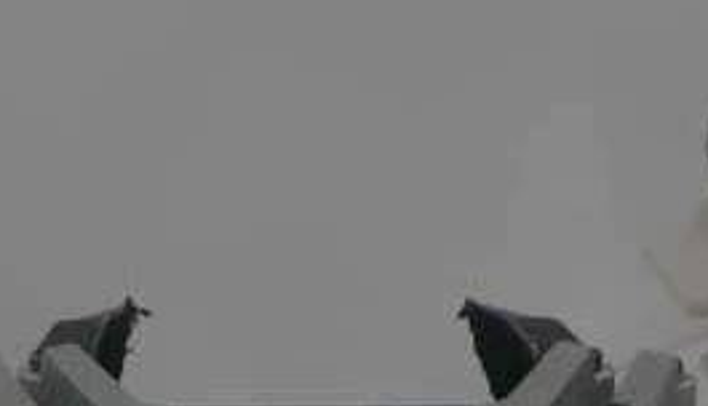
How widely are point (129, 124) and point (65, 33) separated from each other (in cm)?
7.9

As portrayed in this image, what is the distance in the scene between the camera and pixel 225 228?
65.1cm

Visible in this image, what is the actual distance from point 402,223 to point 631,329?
0.197 m

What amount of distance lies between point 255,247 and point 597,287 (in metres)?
0.259

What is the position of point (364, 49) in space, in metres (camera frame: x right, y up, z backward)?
(0.007, 0.110, -0.628)

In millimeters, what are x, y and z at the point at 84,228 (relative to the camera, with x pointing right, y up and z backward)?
(-201, -19, -640)

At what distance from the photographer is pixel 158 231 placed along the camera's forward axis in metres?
0.646

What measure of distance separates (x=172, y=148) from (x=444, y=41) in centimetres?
21.0

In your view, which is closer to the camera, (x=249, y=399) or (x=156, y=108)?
(x=156, y=108)

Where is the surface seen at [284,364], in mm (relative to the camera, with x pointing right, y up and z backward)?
(-55, -122, -685)

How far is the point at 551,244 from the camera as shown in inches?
26.76

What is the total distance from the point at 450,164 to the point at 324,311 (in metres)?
0.145

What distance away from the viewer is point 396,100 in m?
0.640

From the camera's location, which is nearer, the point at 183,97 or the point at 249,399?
the point at 183,97

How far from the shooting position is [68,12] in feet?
1.966

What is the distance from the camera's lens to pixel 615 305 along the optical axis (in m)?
0.700

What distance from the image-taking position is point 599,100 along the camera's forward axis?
65.5cm

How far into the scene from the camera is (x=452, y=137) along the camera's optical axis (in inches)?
25.63

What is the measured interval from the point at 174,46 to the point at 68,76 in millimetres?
80

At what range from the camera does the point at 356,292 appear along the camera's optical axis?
0.674 metres
